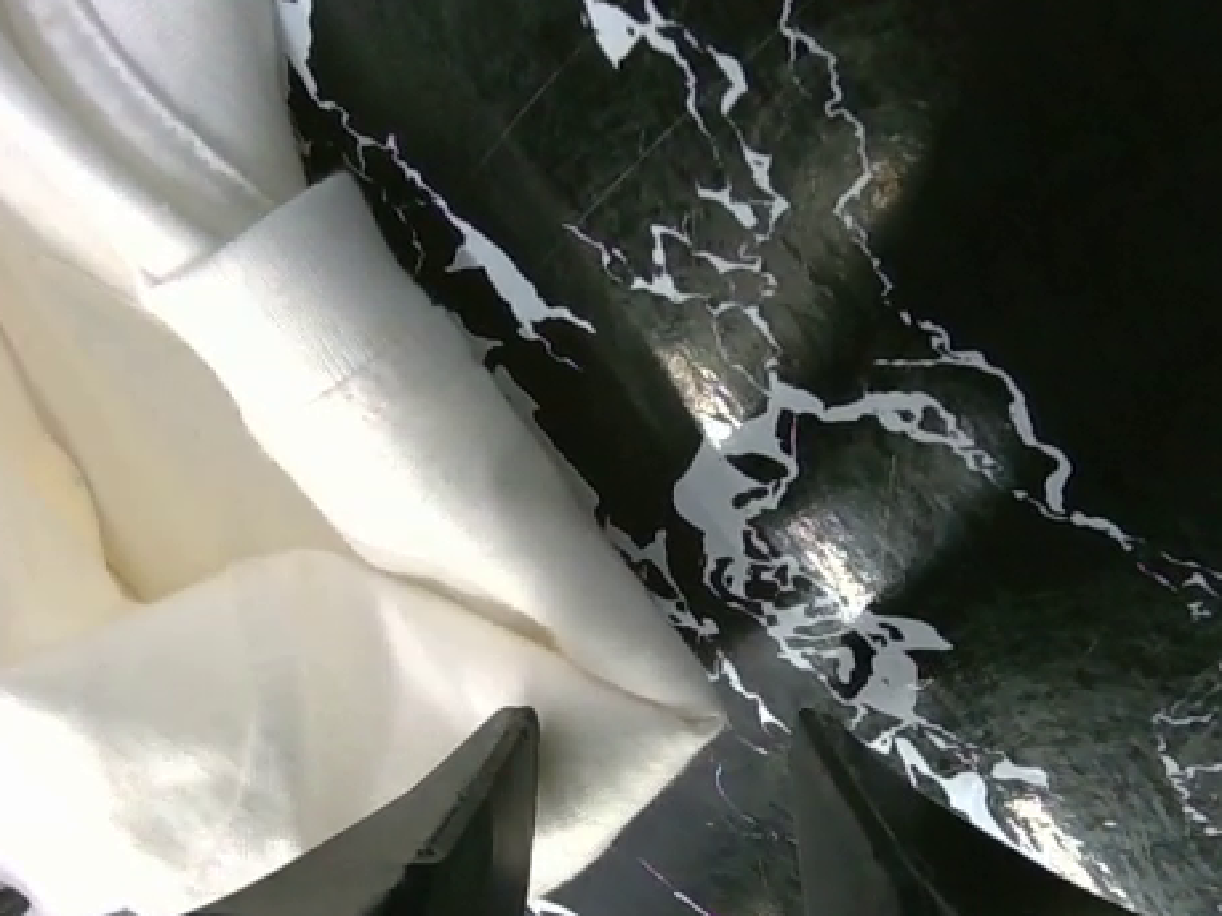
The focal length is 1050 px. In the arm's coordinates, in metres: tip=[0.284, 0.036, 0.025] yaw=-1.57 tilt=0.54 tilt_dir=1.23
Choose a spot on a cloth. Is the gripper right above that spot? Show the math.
Cloth: pixel (193, 536)
Going straight down, the gripper lands at: (660, 730)
Gap right in the picture ~ -0.108 m
Gap up in the picture ~ -0.009 m (measured parallel to the ground, though from here the point appears above the landing spot)
Picture right, in the arm's axes = (cos(yaw), sin(yaw)) = (cos(-1.57), sin(-1.57)) = (0.001, -1.000)
Picture up, in the arm's axes = (-sin(yaw), cos(yaw)) = (1.000, 0.001)
Move = gap right * picture right + gap up * picture up = -0.108 * (0.001, -1.000) + (-0.009) * (1.000, 0.001) = (-0.009, 0.108) m
Goal = tip + move = (0.284, 0.036) + (-0.009, 0.108) = (0.275, 0.144) m
Length of the move = sqrt((-0.009)**2 + 0.108**2) = 0.108 m
Lined up (within 0.02 m)? 0.108 >= 0.02, so no
